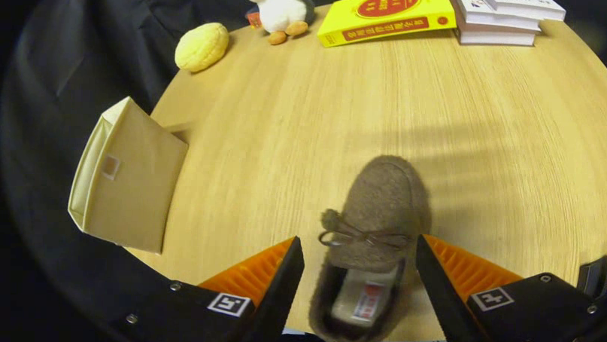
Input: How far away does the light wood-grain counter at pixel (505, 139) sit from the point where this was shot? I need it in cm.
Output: 21.3 centimeters or so.
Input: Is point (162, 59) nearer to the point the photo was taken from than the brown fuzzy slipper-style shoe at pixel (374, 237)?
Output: no
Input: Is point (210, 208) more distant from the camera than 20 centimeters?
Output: yes
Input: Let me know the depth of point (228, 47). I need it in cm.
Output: Roughly 61.0 centimeters.
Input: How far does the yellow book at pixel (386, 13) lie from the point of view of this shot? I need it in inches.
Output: About 12.8 inches from the camera.
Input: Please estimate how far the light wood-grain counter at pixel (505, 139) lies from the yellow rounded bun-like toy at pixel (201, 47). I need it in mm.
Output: My estimate is 685 millimeters.
